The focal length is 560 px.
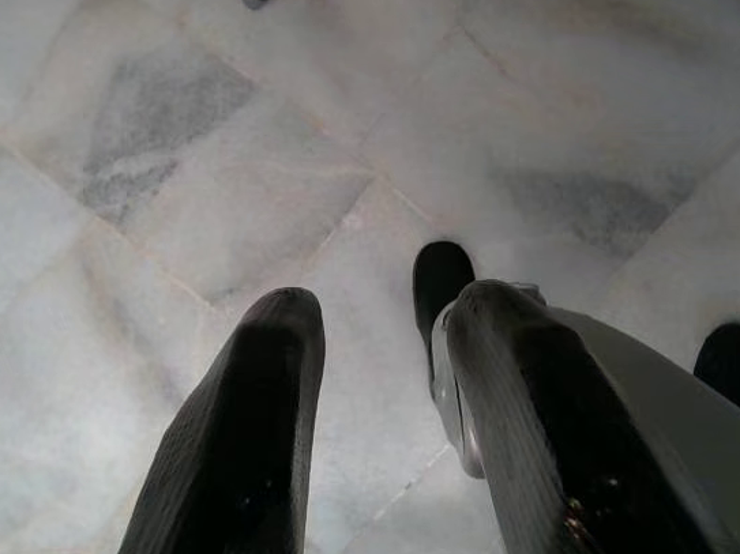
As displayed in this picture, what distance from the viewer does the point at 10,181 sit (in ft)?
2.229

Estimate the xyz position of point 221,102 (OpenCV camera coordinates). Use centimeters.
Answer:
(-17.9, -21.0, 65.7)

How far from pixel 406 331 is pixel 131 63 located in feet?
1.540

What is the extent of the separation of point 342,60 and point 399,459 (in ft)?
1.552

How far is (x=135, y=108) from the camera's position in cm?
66.4

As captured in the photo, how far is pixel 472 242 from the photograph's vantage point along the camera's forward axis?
2.102ft

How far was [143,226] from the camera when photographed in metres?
0.667

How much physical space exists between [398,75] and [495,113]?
120 millimetres

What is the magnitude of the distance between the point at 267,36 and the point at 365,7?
0.399ft

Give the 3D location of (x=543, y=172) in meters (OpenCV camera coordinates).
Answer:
(0.196, -0.119, 0.635)

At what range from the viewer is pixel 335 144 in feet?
2.135

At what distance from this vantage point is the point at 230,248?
0.658 metres

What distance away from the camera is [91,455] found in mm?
684

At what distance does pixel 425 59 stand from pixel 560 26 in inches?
6.13

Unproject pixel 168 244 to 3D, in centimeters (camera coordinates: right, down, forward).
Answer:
(-24.6, -3.9, 66.5)

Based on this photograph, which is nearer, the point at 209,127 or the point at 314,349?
the point at 314,349

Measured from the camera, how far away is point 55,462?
0.688m

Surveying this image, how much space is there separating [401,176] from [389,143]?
0.041 meters

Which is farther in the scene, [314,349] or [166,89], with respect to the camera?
[166,89]

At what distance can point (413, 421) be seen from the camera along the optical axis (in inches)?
25.50
